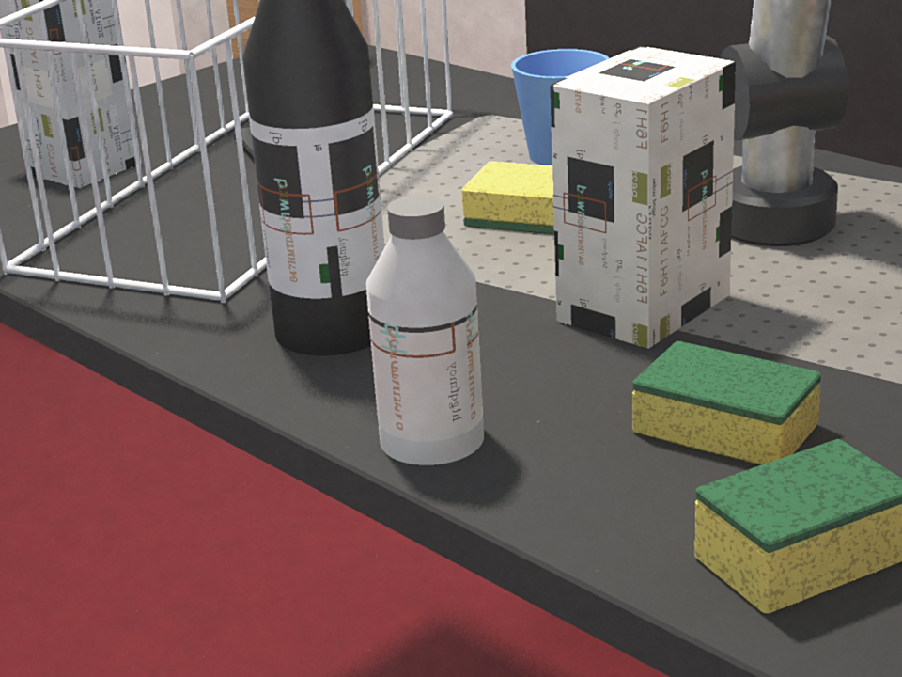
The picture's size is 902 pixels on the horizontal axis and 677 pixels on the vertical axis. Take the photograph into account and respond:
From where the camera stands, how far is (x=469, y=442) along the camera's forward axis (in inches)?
33.88

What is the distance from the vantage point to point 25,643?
2.286m

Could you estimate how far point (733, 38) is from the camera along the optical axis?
5.620 ft

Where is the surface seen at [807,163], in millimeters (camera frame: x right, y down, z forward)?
(250, -123, 1093)

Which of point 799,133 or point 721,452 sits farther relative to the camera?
point 799,133

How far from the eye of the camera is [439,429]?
2.778 ft

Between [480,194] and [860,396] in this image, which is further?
[480,194]

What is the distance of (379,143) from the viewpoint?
4.424 feet

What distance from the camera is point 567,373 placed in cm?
94.4

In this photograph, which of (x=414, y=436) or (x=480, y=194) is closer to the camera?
(x=414, y=436)

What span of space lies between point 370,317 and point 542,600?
0.587 ft

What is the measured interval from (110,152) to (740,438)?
67.7cm

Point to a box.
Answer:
(643, 192)

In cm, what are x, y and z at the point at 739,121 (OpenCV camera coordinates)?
(20.0, -15.0, 107.5)

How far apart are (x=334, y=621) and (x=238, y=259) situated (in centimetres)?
125.2

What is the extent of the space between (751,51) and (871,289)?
7.17 inches

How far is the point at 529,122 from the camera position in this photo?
1261mm

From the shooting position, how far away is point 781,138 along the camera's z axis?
1078mm
